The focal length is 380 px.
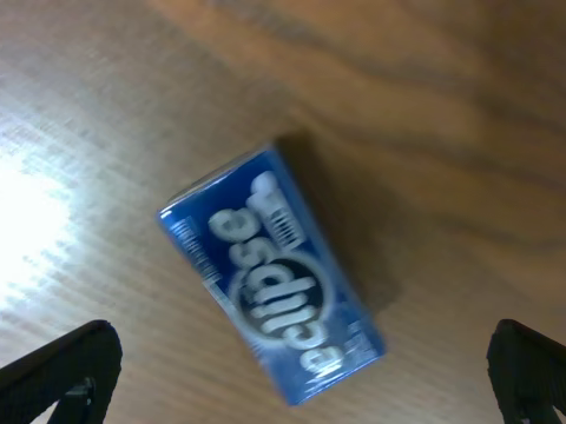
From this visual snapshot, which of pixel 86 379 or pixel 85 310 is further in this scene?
pixel 85 310

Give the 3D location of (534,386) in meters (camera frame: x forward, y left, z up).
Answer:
(0.076, -0.052, -0.036)

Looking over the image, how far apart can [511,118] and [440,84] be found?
0.029 metres

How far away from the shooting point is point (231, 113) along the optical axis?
0.403 feet

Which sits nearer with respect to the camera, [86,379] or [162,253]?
[86,379]

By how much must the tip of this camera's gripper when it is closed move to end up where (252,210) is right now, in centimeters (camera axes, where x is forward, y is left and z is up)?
(1.2, 1.3, 3.5)

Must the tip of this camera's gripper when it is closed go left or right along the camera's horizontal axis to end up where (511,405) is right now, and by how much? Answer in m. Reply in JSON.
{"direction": "right", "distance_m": 0.048}

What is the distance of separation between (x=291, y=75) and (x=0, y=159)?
9.4cm

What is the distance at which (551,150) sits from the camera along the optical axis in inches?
5.26

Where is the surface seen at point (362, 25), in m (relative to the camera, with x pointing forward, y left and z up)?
(0.120, -0.025, 0.060)

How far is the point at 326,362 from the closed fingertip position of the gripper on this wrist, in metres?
0.029

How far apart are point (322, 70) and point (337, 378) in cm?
9.9

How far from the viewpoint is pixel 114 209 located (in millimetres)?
127

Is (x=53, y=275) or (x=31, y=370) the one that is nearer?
(x=31, y=370)

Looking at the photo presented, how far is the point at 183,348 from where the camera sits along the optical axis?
0.139m

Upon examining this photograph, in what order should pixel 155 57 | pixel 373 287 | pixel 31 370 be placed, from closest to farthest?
pixel 31 370
pixel 155 57
pixel 373 287

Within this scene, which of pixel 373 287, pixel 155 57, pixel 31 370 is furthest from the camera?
pixel 373 287

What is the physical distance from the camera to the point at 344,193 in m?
0.131

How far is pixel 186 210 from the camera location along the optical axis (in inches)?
4.17

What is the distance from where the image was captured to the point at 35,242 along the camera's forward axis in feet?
0.418

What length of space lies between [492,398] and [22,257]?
0.185 meters

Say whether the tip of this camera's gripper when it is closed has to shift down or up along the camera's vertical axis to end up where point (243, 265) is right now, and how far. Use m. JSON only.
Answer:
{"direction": "up", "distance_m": 0.019}

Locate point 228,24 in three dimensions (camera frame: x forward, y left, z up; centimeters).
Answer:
(11.7, 1.7, 5.7)

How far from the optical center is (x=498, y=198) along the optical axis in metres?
0.136

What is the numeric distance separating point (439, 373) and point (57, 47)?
6.92 inches

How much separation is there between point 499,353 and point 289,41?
105 mm

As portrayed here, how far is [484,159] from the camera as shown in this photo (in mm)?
133
